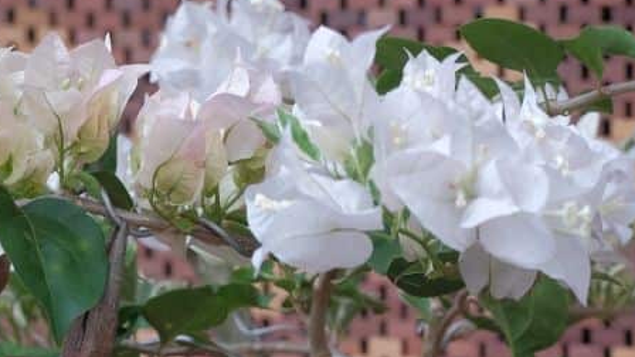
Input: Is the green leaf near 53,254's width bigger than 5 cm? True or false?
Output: false
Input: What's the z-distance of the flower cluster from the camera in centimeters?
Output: 83.9 cm
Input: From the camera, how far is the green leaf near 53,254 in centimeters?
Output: 85.3 cm
